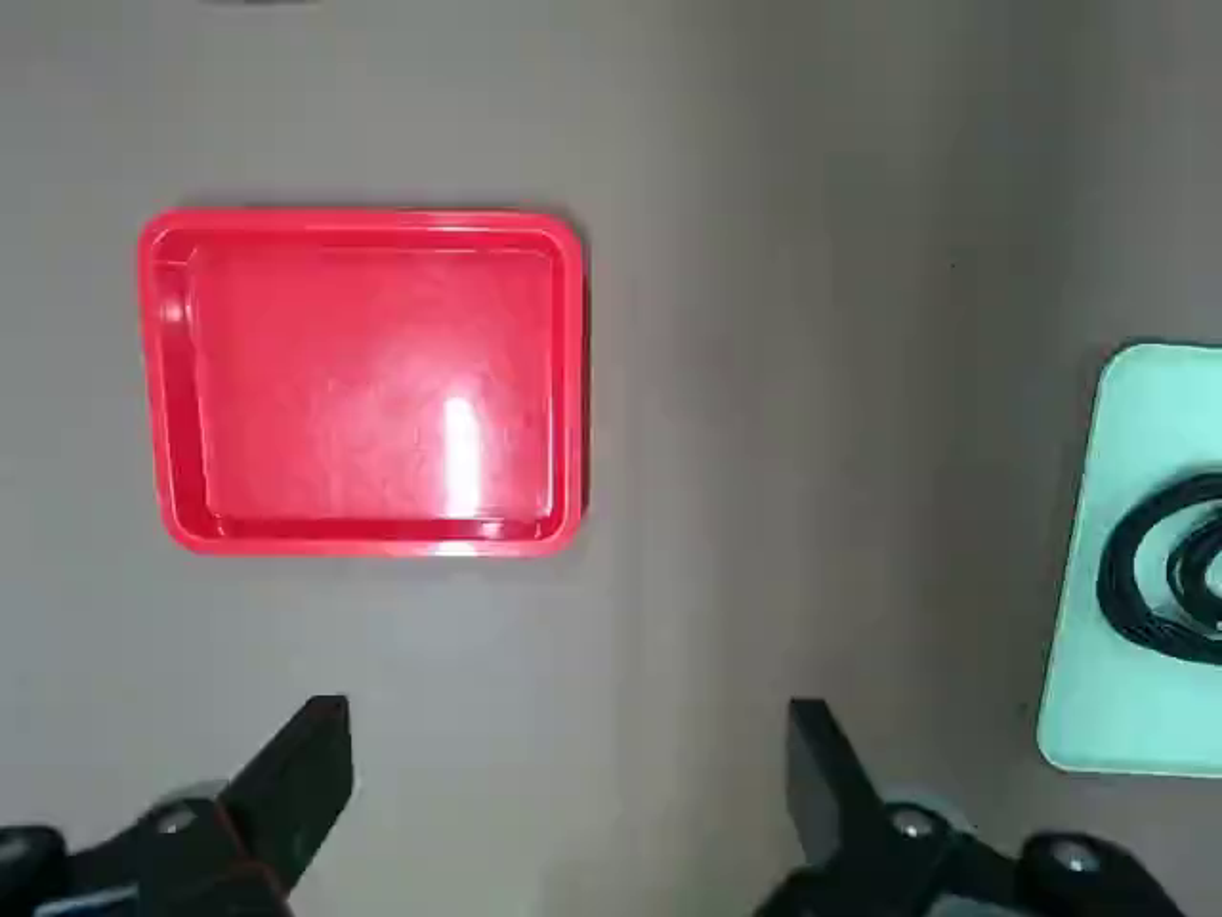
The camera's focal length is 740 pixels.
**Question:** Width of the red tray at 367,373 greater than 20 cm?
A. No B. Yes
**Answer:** B.

